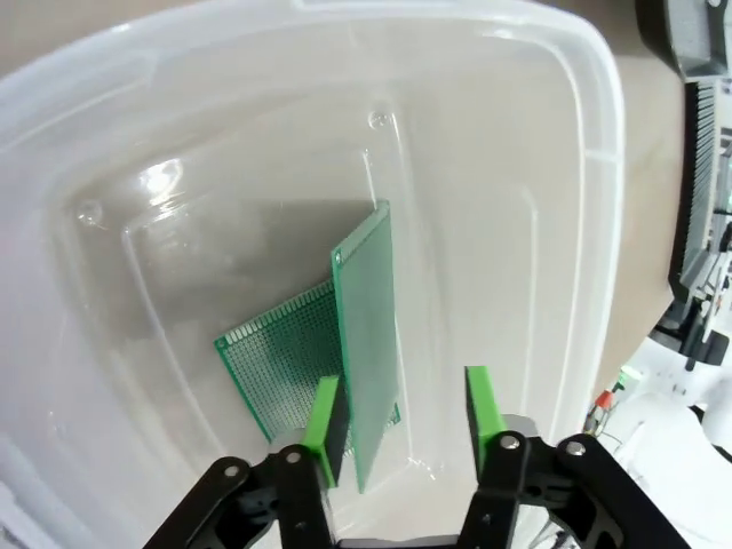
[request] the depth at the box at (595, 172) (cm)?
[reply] ~13.8 cm
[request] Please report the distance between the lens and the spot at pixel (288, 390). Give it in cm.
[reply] ~20.8 cm
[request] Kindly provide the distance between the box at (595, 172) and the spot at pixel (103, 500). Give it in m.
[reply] ~0.275 m
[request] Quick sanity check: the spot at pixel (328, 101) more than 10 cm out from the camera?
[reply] Yes
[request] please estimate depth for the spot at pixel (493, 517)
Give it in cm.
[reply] ~7.5 cm
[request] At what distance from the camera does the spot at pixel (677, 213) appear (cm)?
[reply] ~53.8 cm
